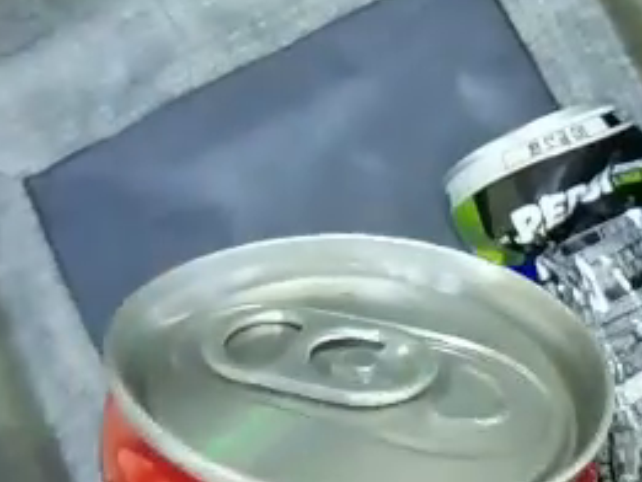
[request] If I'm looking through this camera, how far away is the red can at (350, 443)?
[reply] 3.2 inches
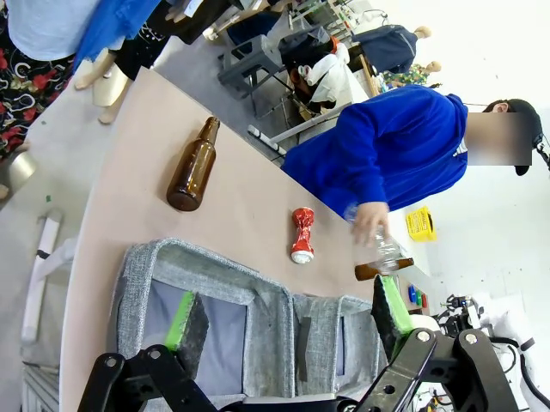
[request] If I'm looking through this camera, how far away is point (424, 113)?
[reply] 30.8 inches
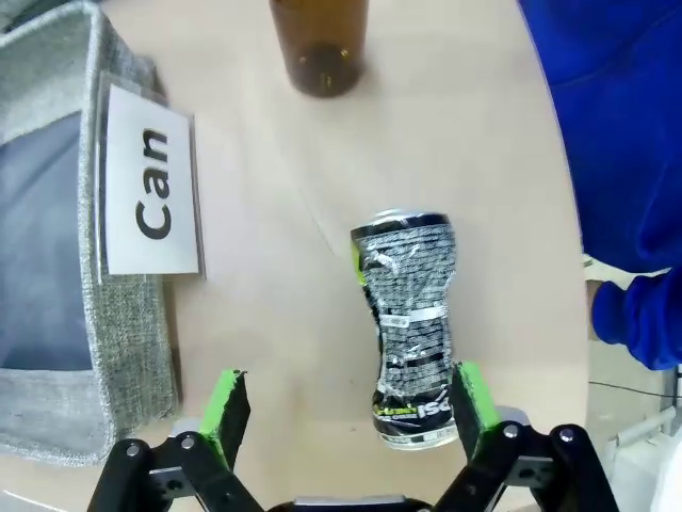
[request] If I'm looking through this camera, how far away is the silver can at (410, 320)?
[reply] 8.1 inches
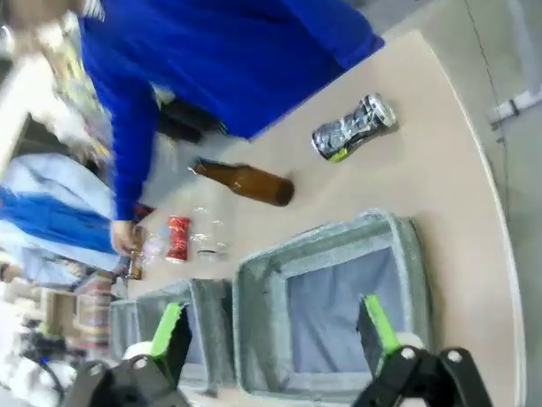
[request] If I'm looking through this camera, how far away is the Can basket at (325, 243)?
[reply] 17.5 inches
